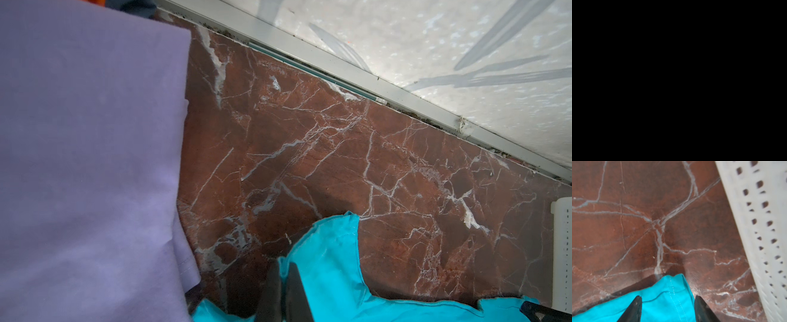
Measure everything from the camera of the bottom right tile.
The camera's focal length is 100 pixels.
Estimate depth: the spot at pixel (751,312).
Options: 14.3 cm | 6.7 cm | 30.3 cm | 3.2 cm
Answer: 14.3 cm
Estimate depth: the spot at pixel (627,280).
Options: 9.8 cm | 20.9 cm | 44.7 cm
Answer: 9.8 cm
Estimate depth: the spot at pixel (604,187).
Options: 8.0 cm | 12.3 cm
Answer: 8.0 cm
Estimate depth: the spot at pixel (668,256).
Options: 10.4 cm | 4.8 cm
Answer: 10.4 cm
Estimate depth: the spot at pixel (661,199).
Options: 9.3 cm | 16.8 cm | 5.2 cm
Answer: 9.3 cm
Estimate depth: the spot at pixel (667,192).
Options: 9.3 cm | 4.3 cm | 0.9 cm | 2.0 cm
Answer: 9.3 cm
